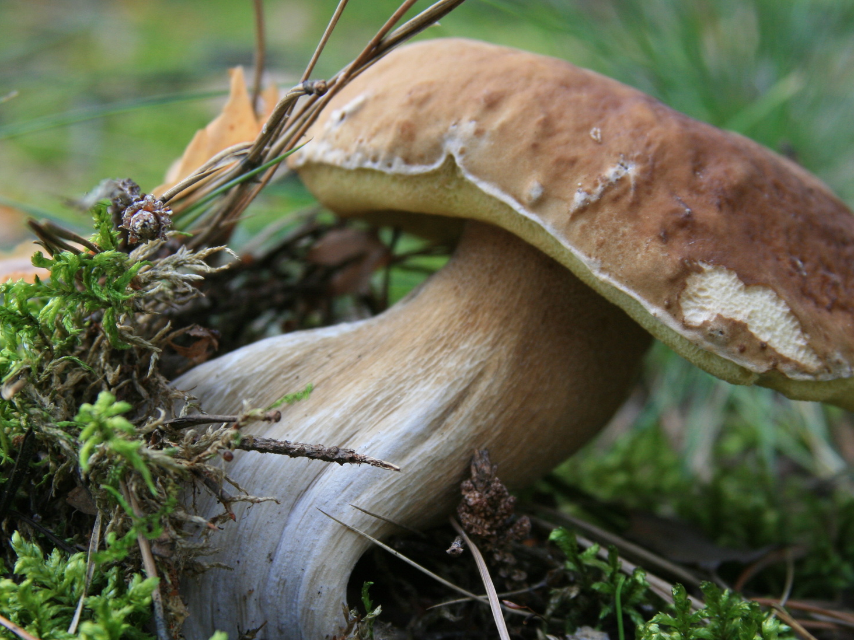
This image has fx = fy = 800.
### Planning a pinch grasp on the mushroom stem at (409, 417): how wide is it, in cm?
4.2 centimetres

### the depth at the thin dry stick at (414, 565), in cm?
14.1 centimetres

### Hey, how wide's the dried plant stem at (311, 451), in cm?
0.2 centimetres

